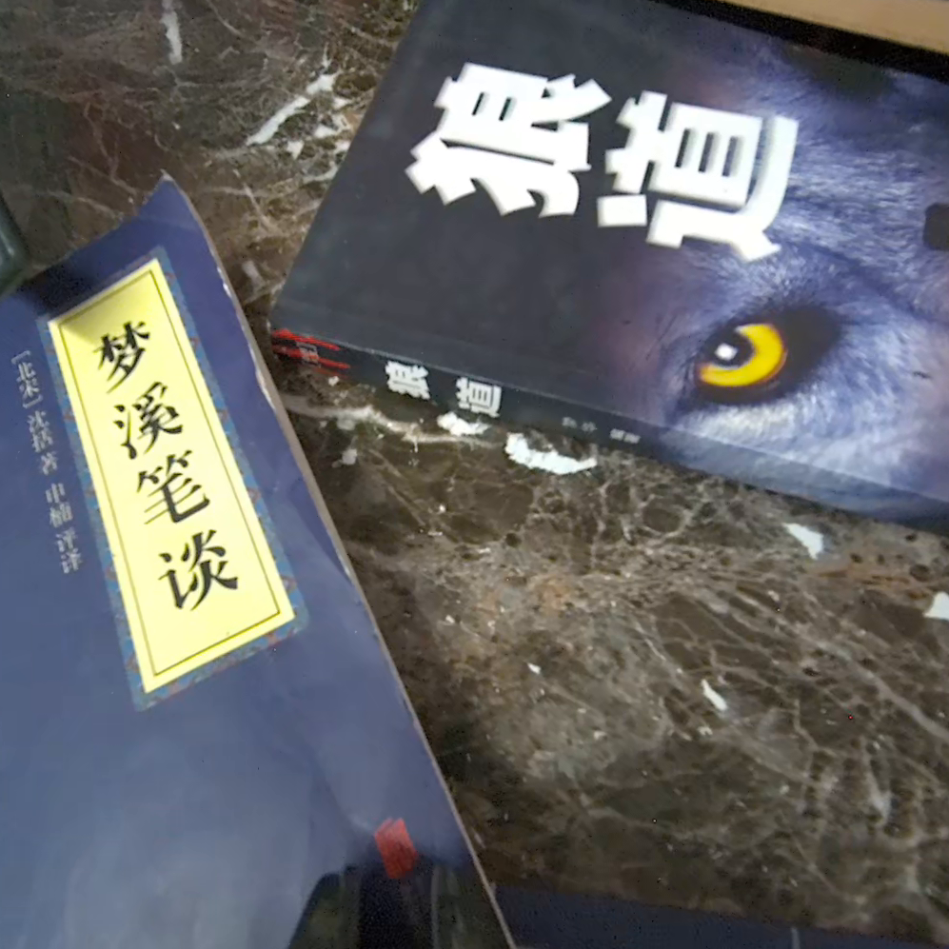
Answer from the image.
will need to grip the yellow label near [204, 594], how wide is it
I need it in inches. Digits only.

1.2

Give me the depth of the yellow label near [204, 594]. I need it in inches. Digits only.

4.8

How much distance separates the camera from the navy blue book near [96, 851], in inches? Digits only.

4.3

